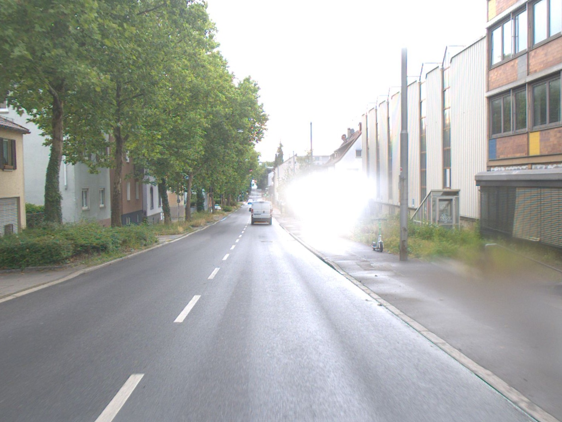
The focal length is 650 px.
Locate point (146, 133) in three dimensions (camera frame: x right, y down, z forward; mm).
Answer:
(-5622, -3074, 27172)

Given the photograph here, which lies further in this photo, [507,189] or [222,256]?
[507,189]

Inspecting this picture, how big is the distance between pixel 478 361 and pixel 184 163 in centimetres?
4200

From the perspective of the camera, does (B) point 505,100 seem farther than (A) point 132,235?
Yes

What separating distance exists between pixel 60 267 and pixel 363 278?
7.70 metres

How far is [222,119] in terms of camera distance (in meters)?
53.9

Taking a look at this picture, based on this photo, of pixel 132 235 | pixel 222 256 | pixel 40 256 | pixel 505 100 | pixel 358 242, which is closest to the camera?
pixel 40 256

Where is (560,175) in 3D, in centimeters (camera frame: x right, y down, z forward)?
(1033, -125, 2400)

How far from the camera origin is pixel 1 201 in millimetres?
29637

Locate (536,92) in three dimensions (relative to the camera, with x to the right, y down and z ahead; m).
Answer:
(11.03, -4.84, 27.99)

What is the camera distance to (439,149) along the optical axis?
42.2m

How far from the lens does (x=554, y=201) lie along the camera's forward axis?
24857 mm

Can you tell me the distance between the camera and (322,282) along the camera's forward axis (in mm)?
14660

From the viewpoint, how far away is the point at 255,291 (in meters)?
12.7

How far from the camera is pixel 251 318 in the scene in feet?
31.4

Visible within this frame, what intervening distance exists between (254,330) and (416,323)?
229 centimetres

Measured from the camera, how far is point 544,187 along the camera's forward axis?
84.3 feet

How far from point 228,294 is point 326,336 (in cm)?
456

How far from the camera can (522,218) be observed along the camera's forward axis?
2766 centimetres

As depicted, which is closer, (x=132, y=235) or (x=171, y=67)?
(x=132, y=235)

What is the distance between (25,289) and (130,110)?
20222 mm

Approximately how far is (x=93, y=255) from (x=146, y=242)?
8.43 meters

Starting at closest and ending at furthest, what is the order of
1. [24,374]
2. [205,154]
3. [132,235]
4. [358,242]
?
[24,374]
[132,235]
[358,242]
[205,154]
